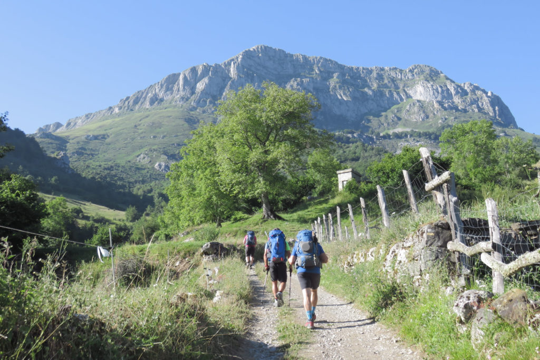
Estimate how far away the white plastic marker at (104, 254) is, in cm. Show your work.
Opposite edges: (102, 246), (102, 262)
True size parallel to the image plane ≈ 25.1 cm
Size in pixels = 262 − 246 = 16 px
Focal length ≈ 320 px
Depth = focal length × true size / size in pixels = 320 × 25.1 / 16 = 502.0 cm
